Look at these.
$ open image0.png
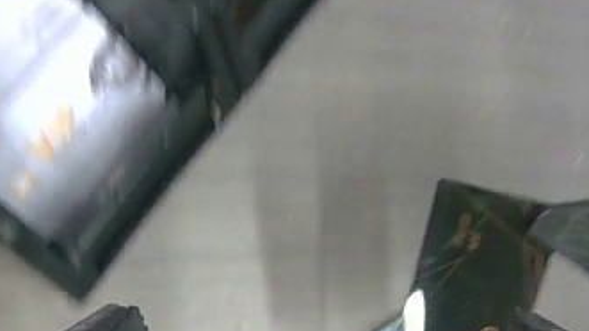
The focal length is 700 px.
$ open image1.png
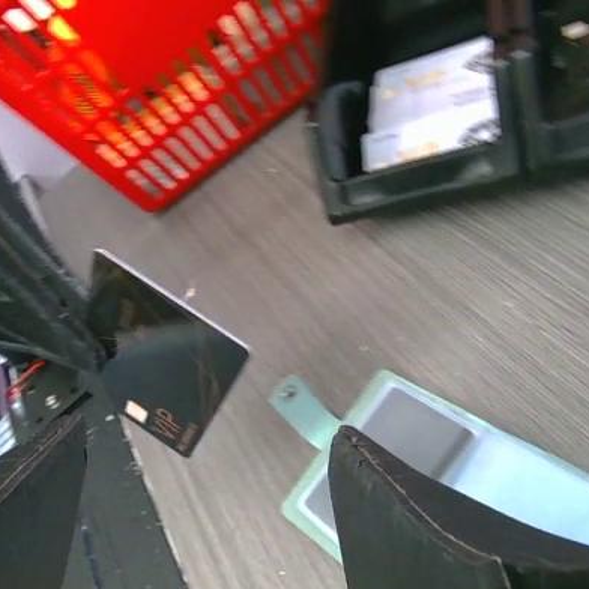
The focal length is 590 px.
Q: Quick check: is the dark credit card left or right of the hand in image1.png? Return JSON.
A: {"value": "left"}
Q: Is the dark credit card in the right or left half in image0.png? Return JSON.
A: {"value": "right"}
